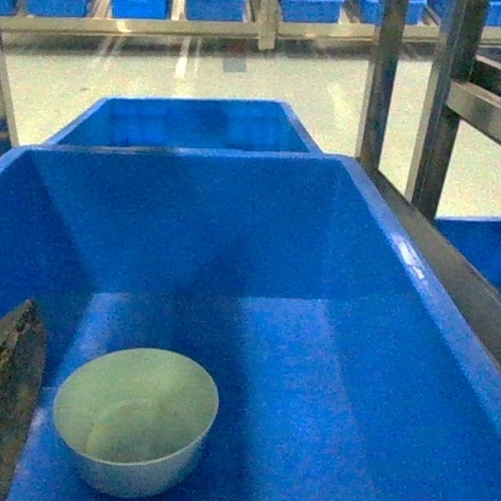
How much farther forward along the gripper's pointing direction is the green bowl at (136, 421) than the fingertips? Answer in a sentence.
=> Measured along the approach axis, the fingertips are short of the green bowl at (136, 421) by 23.1 centimetres.
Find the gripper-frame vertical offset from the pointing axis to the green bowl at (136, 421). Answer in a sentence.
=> The gripper's vertical error to the green bowl at (136, 421), expressed in its own frame, is 32.2 centimetres down.
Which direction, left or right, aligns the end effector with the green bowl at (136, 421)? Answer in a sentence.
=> In this image, the green bowl at (136, 421) sits on the gripper's left.
